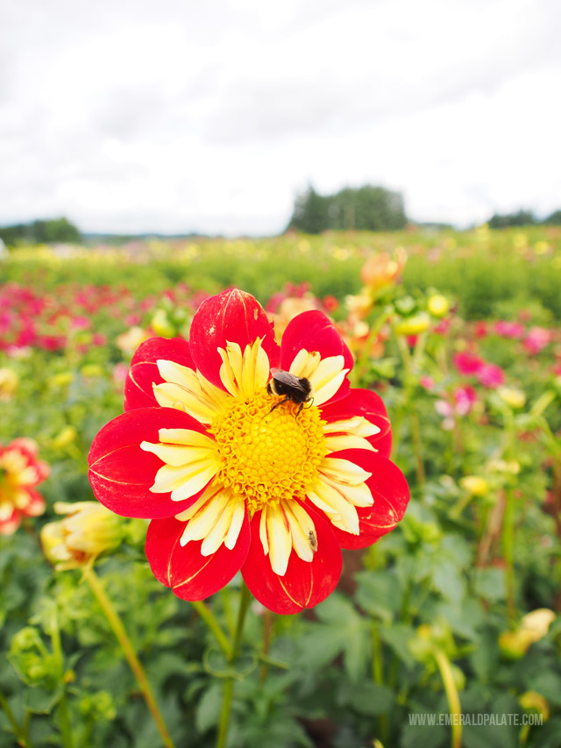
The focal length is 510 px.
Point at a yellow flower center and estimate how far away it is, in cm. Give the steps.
Location: (268, 449)
Opposite edges: (211, 424), (316, 470)
Span in pixels = sqrt((316 - 211)^2 + (470 - 424)^2) = 115 px
Physical span ≈ 3.4 cm
Depth = focal length * physical span / span in pixels = 510 * 3.4 / 115 = 15.1 cm
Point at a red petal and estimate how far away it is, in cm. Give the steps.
Location: (134, 463)
Opposite edges: (123, 516), (147, 408)
Span in pixels = sqrt((147 - 123)^2 + (516 - 408)^2) = 111 px
Physical span ≈ 3.1 cm
Depth = focal length * physical span / span in pixels = 510 * 3.1 / 111 = 14.2 cm
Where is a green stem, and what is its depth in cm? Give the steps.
Location: (410, 403)
Opposite edges: (400, 335), (421, 484)
Span in pixels = sqrt((421 - 400)^2 + (484 - 335)^2) = 150 px
Physical span ≈ 9.3 cm
Depth = focal length * physical span / span in pixels = 510 * 9.3 / 150 = 31.6 cm
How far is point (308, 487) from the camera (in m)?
0.15
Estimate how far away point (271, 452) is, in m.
0.15
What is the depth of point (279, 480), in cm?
15.1
